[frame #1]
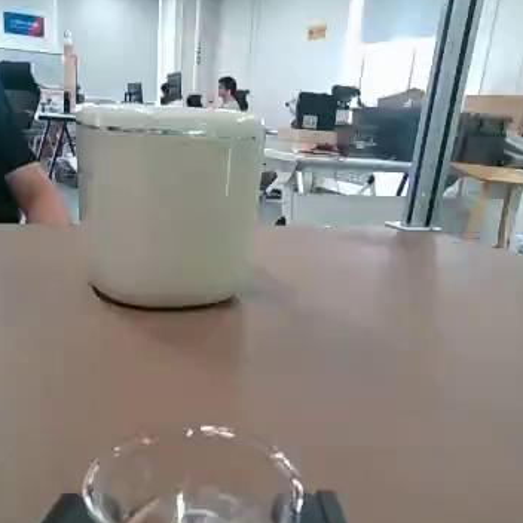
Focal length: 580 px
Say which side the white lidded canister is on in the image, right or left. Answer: left
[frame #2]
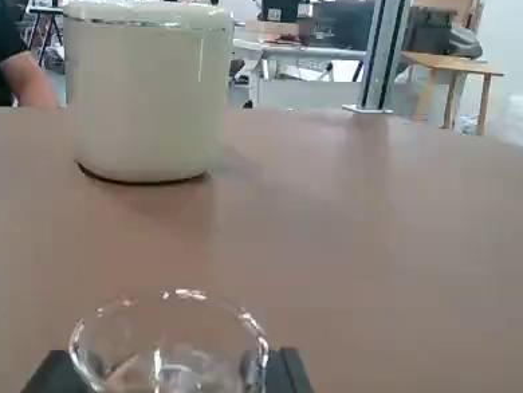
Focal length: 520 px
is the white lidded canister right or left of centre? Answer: left
